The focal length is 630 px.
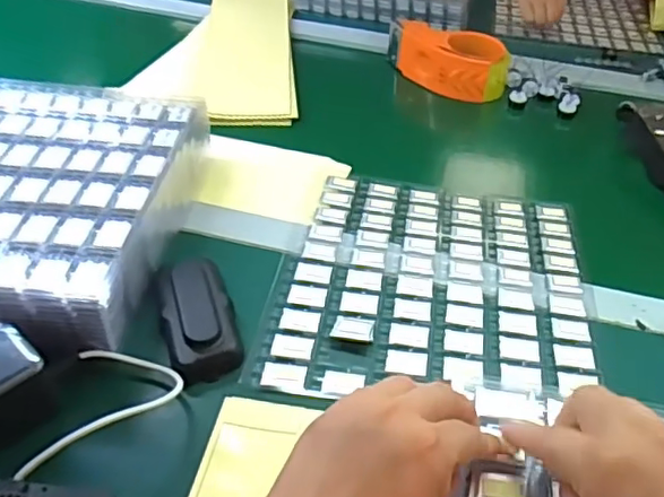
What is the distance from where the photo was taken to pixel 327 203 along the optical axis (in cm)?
59.9

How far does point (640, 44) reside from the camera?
879 millimetres

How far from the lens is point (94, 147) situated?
1.801 ft

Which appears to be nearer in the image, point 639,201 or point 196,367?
point 196,367

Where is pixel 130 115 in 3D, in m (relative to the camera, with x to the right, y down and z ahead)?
(-0.183, -0.122, 0.591)

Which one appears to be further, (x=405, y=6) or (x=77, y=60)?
(x=77, y=60)

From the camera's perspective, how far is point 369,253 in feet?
1.80

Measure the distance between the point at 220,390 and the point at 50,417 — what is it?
0.11 m

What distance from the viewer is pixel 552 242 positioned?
1.853 ft

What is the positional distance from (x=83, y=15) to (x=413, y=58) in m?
0.81

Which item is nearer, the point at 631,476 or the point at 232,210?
the point at 631,476

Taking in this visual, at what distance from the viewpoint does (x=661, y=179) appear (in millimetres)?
652

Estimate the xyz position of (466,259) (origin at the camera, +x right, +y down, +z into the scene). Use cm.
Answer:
(11.9, 1.0, 54.9)

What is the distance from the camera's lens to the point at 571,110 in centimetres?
74.7

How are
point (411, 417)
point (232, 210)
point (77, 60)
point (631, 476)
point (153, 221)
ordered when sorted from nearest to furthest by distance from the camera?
point (631, 476), point (411, 417), point (153, 221), point (232, 210), point (77, 60)

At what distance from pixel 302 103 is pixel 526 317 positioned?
454mm

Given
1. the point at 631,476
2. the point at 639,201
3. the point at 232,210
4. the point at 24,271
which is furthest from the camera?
the point at 639,201

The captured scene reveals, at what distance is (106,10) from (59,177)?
37.65 inches

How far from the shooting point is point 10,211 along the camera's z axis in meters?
0.49

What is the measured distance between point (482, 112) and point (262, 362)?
479 mm

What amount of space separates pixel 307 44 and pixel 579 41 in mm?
401

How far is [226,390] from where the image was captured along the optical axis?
0.46 m

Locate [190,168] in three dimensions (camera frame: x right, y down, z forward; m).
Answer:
(-0.130, -0.075, 0.600)
